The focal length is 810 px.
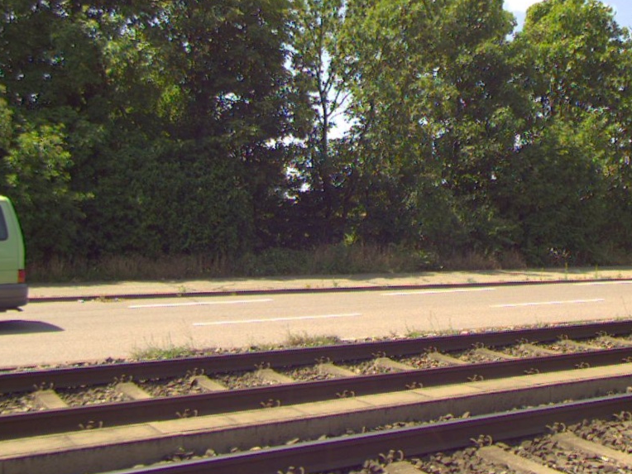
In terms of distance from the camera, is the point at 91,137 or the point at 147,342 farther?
the point at 91,137

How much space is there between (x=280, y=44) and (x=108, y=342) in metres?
18.3

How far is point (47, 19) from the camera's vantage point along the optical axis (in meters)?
23.2

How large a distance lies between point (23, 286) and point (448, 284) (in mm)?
10562

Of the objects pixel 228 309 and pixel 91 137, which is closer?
pixel 228 309

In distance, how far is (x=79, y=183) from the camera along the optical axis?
21374 mm

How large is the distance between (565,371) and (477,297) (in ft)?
30.3

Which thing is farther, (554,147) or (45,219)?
(554,147)

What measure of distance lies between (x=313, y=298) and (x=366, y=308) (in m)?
2.50

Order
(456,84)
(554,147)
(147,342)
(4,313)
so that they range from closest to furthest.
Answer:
1. (147,342)
2. (4,313)
3. (554,147)
4. (456,84)

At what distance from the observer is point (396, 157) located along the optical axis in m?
29.6

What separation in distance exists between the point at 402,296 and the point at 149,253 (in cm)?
890

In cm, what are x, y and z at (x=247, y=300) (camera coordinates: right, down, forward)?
(-126, 112, 1515)

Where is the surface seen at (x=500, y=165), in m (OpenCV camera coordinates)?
(6.20, -2.33, 27.24)

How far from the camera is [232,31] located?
2435cm

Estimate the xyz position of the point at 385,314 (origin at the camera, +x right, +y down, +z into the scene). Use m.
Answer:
(1.08, 1.16, 12.73)

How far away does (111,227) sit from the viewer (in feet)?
70.6

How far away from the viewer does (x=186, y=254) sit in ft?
72.2

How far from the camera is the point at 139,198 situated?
21450mm

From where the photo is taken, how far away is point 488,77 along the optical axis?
2860cm

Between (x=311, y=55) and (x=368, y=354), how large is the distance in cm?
2153

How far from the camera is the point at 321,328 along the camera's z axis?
35.8 feet

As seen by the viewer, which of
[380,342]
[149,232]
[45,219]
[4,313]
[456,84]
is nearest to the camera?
[380,342]
